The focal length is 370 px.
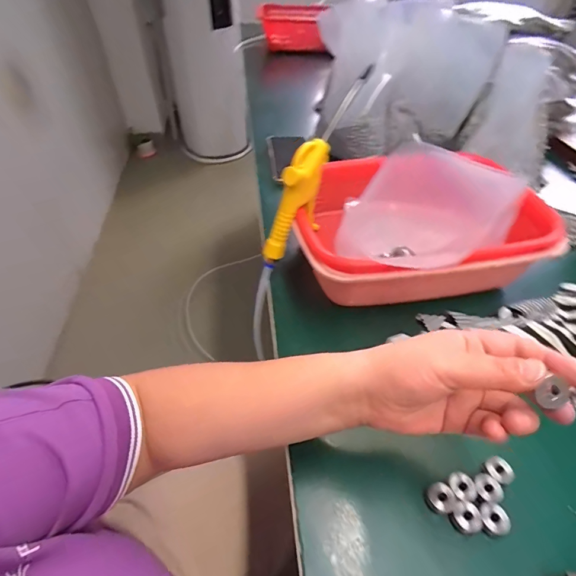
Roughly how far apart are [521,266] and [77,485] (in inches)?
17.38

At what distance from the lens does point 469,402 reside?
0.247 metres

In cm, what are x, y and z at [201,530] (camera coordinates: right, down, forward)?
(-11.1, 31.2, 47.5)

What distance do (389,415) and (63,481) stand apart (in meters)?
0.204

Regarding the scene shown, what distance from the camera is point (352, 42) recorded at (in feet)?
1.902

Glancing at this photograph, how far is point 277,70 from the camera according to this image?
49.48 inches

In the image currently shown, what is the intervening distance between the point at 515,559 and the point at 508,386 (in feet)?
0.536

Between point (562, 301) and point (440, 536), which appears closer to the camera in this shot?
point (440, 536)

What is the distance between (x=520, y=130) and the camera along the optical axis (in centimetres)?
52.5

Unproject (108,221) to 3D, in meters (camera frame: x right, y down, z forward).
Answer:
(-0.783, -0.288, 1.609)

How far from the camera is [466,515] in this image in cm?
27.7

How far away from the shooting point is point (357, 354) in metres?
0.261

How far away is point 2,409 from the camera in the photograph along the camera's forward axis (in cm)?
22.0

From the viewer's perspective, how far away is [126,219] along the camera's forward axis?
1.655 metres

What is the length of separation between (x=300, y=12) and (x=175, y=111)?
147.9 centimetres

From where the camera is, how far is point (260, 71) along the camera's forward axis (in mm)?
1248

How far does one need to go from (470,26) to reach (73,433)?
0.801m

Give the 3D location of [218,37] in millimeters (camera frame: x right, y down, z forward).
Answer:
(-347, -1250, 1842)

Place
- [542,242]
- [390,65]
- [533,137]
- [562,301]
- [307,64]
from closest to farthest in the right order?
[542,242], [562,301], [533,137], [390,65], [307,64]

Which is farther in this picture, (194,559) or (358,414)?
(194,559)

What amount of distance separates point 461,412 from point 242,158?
2.200 m

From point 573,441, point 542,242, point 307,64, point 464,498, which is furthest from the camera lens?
point 307,64
